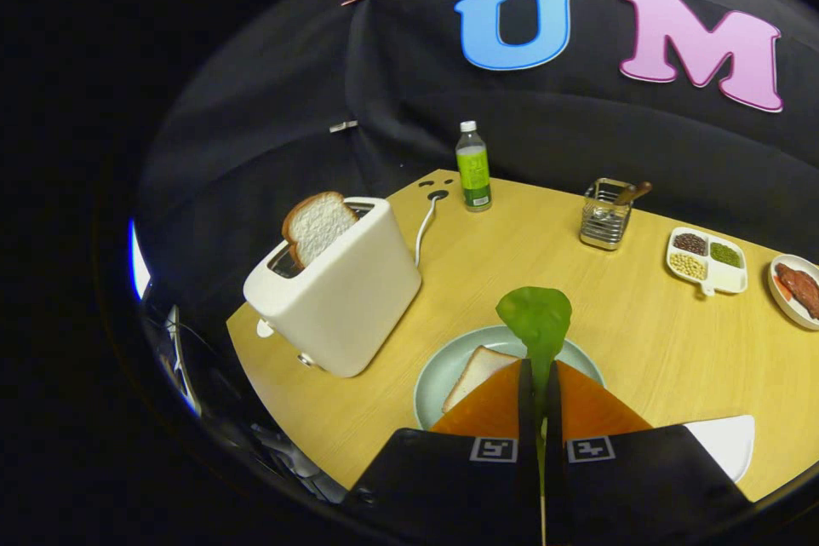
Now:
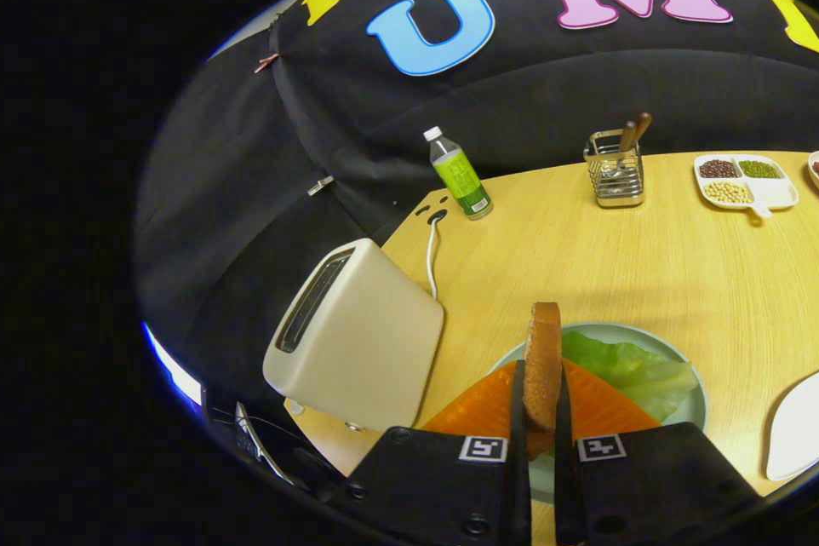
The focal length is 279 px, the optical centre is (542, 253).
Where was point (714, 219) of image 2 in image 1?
[667, 282]
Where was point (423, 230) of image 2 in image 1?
[422, 202]
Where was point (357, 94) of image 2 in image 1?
[417, 58]
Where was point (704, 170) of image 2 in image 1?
[678, 240]
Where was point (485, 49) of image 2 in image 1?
[545, 66]
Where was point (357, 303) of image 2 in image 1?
[362, 258]
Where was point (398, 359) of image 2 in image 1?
[373, 313]
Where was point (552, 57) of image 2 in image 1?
[598, 95]
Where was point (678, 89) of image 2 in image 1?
[693, 162]
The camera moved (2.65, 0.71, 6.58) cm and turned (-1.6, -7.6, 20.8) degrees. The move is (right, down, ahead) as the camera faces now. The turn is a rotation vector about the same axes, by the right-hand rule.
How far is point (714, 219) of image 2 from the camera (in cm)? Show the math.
Match in image 1: (667, 282)
Lens distortion: too large to triangulate
Depth by eye ~ 32.7 cm
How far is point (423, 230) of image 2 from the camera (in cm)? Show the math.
Match in image 1: (422, 202)
Lens distortion: too large to triangulate
Depth by eye ~ 60.0 cm
